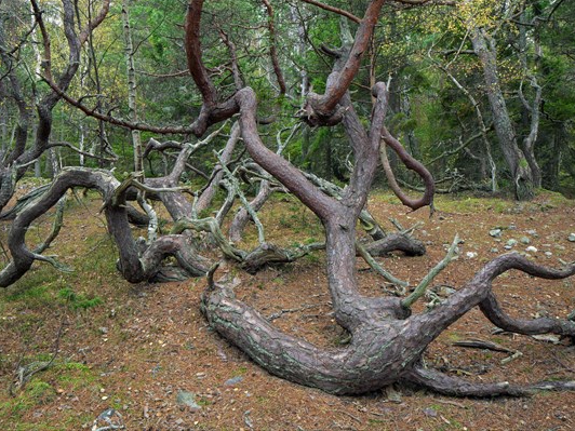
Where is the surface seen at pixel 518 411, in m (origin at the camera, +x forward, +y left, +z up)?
(3.28, -1.80, -1.53)

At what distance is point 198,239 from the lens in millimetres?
6969

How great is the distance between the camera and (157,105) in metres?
11.4

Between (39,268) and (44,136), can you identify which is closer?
(39,268)

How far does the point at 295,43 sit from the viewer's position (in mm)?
12523

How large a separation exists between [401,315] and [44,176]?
20859 millimetres

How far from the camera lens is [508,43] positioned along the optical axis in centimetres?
1278

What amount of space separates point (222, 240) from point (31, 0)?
11.8 feet

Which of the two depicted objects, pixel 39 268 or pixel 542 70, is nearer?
pixel 39 268

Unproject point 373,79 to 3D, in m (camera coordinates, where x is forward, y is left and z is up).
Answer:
(7.68, -1.56, 2.47)

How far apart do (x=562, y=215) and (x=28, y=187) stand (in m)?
15.0

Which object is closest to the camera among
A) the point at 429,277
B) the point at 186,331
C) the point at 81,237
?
the point at 429,277

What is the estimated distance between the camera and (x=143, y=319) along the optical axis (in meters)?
4.99

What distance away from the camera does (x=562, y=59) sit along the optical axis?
44.8ft

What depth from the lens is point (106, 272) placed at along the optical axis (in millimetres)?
6180

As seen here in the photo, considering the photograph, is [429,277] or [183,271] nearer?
[429,277]

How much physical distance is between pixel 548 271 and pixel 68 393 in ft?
14.7

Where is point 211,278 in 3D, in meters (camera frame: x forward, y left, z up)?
(4.78, 0.85, -0.70)

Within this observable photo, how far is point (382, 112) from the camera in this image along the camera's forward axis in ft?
19.6

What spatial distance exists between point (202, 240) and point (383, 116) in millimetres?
3471

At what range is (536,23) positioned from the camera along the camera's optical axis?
32.7 ft

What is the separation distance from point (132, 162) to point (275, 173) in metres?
8.25

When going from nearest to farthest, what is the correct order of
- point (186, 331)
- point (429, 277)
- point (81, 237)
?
point (429, 277)
point (186, 331)
point (81, 237)
